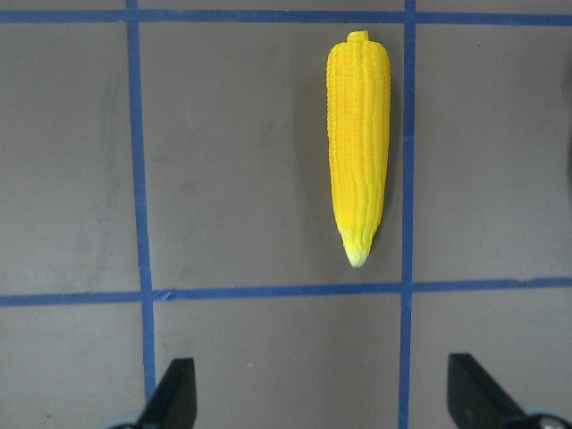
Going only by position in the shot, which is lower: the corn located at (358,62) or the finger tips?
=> the finger tips
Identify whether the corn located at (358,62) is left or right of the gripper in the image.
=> right
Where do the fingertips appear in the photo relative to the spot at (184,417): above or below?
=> above
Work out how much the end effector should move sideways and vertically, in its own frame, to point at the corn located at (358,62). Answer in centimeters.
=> right 4.0, then up 15.7
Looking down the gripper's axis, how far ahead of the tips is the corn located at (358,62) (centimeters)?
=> 17.2
